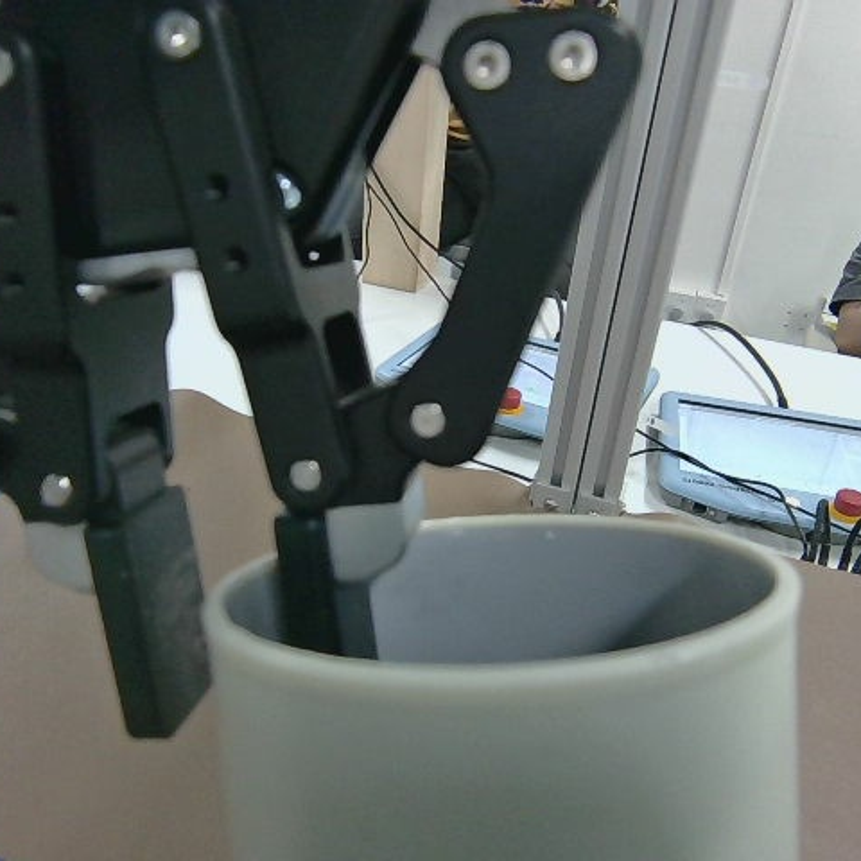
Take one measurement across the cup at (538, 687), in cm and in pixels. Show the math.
Actual span ≈ 8.8 cm
Edges: (216, 687), (795, 687)
Apparent span = 795 - 216 = 579 px
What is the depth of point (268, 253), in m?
0.118
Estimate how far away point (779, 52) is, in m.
2.120
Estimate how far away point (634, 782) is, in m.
0.109
